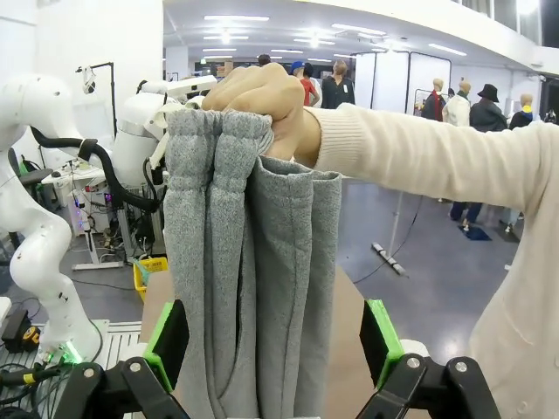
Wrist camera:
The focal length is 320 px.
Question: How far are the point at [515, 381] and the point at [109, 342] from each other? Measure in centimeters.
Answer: about 101 cm

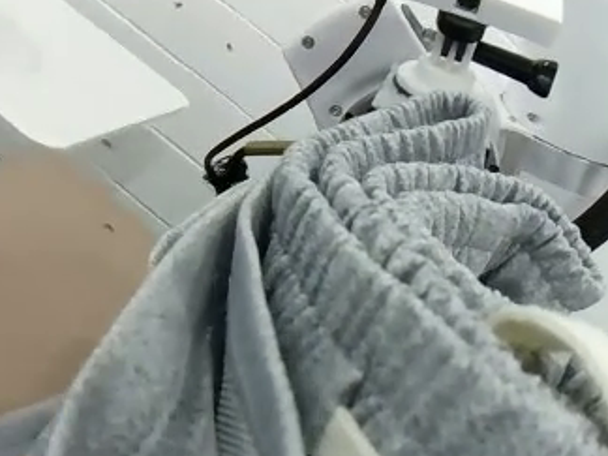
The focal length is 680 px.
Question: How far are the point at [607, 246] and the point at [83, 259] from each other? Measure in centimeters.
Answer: about 140 cm

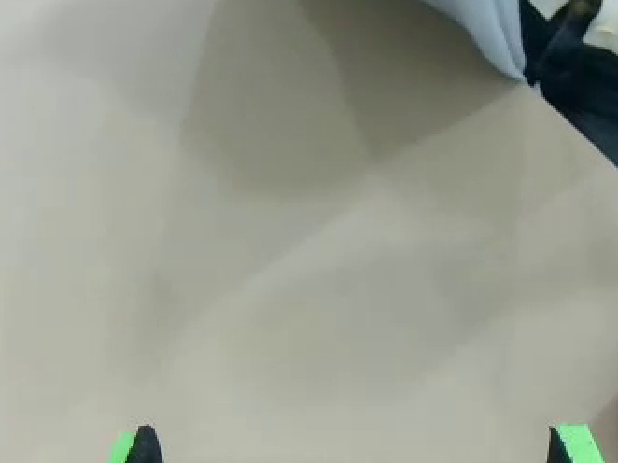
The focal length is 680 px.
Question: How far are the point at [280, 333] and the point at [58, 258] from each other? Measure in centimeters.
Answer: about 16 cm

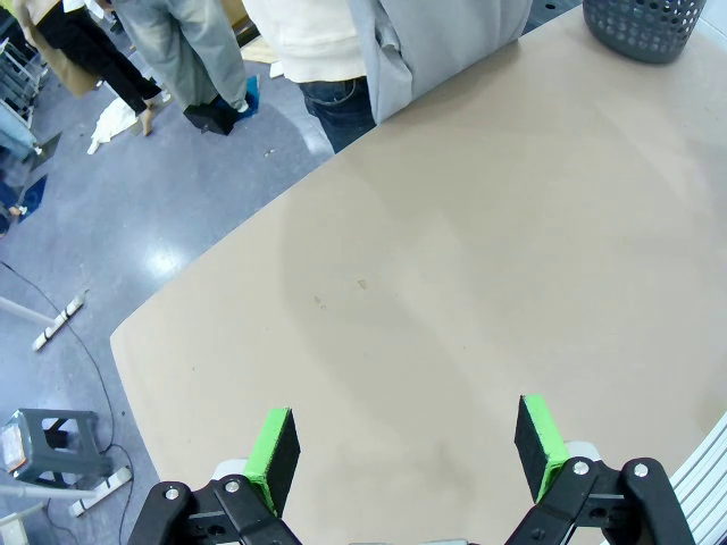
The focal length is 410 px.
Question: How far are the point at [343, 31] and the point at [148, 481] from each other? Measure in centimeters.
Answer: about 164 cm

